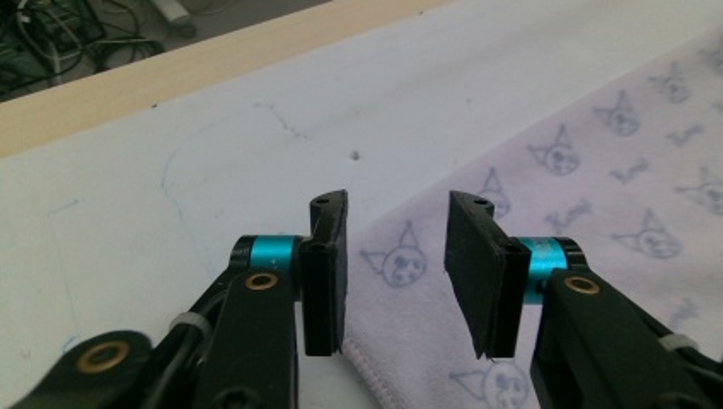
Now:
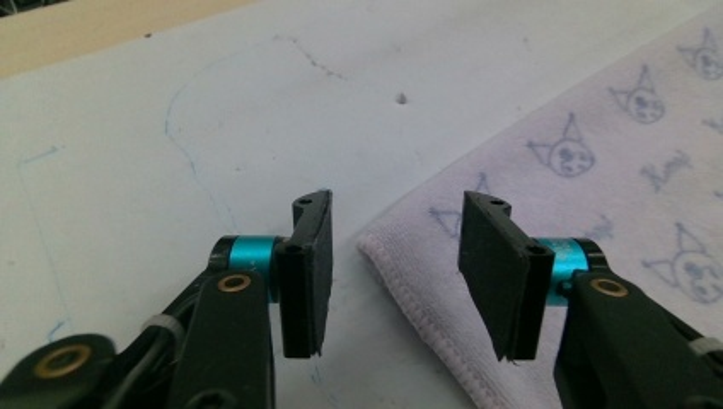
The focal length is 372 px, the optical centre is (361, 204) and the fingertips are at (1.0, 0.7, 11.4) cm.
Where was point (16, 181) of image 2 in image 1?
[46, 227]
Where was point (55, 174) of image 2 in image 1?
[75, 222]
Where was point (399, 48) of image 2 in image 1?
[358, 111]
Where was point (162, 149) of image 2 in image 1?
[158, 200]
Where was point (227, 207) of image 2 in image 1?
[205, 247]
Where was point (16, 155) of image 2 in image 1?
[47, 207]
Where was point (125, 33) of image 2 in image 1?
[137, 103]
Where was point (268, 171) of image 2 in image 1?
[240, 217]
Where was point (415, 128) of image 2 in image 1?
[364, 181]
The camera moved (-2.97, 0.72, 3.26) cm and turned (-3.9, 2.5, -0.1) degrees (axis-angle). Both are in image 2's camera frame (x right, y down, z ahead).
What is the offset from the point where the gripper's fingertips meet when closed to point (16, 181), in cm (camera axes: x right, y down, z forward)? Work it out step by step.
Same point in image 1: (46, 227)
Lens distortion: small
With the camera's turn undone = (46, 227) rotated by (3.9, -2.5, 0.1) degrees = (18, 201)
Disparity in y = 201 - 181 = 20 px
Pixels from centre = 201 - 204 = -3 px
Depth = (focal length * move down - pixels from centre * move ahead) / disparity = (372 * 0.72 - (-3) * 3.26) / 20 = (267.84 - (-9.78)) / 20 = 277.62 / 20 = 13.9 cm
Right of the camera ~ -13.1 cm
Down from the camera ~ -0.9 cm
Offset = (right, down, depth) - fingertips = (-13.1, -0.9, 13.9) - (1.0, 0.7, 11.4) = (-14.1, -1.6, 2.5) cm
Between the fingers? no
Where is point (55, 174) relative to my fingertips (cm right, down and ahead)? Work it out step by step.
Same point in image 1: (75, 222)
Lens distortion: small
With the camera's turn undone = (75, 222) rotated by (3.9, -2.5, 0.1) degrees = (49, 196)
Disparity in y = 196 - 174 = 22 px
Pixels from centre = 196 - 204 = -8 px
Depth = (focal length * move down - pixels from centre * move ahead) / disparity = (372 * 0.72 - (-8) * 3.26) / 22 = (267.84 - (-26.08)) / 22 = 293.92 / 22 = 13.4 cm
Right of the camera ~ -11.2 cm
Down from the camera ~ -1.1 cm
Offset = (right, down, depth) - fingertips = (-11.2, -1.1, 13.4) - (1.0, 0.7, 11.4) = (-12.2, -1.8, 2.0) cm
Between the fingers? no
